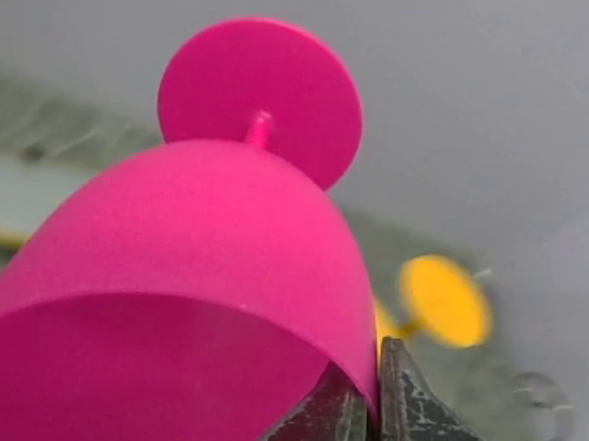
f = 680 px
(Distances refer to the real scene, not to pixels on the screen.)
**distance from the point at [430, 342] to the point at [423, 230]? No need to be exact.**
Roughly 22 cm in a straight line.

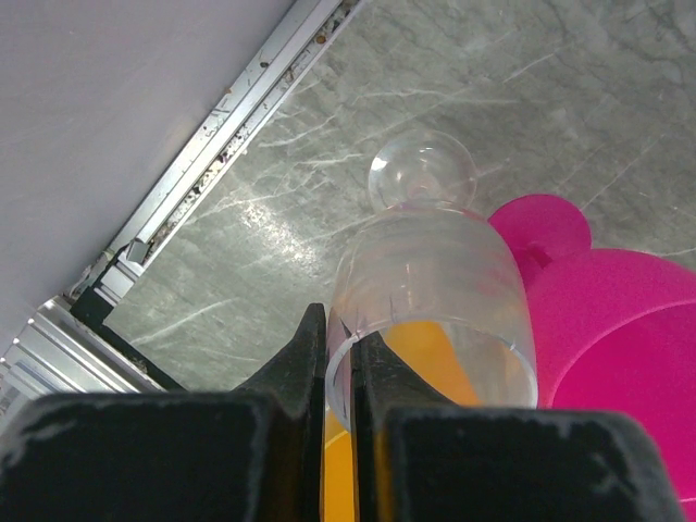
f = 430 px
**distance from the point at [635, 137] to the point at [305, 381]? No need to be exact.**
Roughly 27 cm in a straight line.

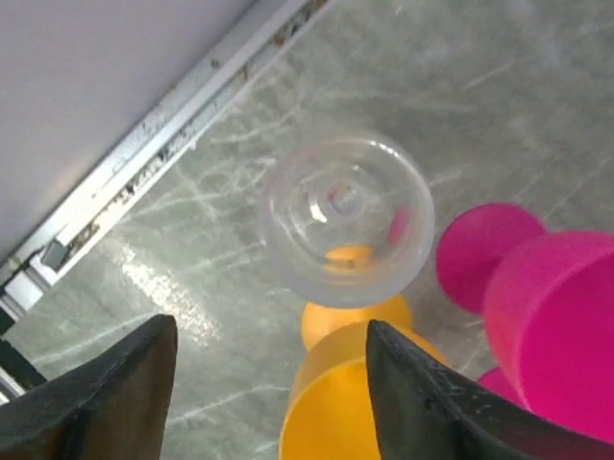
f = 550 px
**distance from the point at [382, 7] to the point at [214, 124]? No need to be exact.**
Roughly 13 cm in a straight line.

